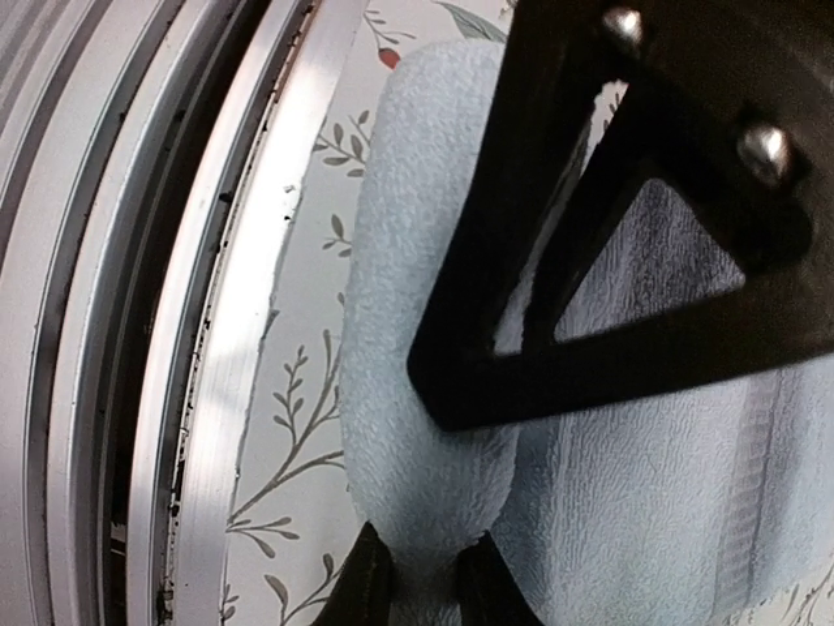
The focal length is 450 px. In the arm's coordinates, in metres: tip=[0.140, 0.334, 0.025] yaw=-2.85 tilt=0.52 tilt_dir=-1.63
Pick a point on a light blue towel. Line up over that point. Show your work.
Light blue towel: at (658, 511)
Going straight down, the gripper lands at: (411, 508)
Offset right in the picture ≈ 0.086 m
Offset up in the picture ≈ -0.017 m
Picture right, in the arm's axes = (cos(yaw), sin(yaw)) = (cos(-2.85), sin(-2.85)) = (-0.958, -0.287)
Picture up, in the arm's axes = (-sin(yaw), cos(yaw)) = (0.287, -0.958)
Move = offset right * picture right + offset up * picture up = 0.086 * (-0.958, -0.287) + (-0.017) * (0.287, -0.958) = (-0.087, -0.008) m
New position = tip + move = (0.140, 0.334) + (-0.087, -0.008) = (0.053, 0.326) m
Distance to move = sqrt((-0.087)^2 + (-0.008)^2) = 0.087 m
Lined up before the move (within 0.02 m)? 0.087 >= 0.02, so no
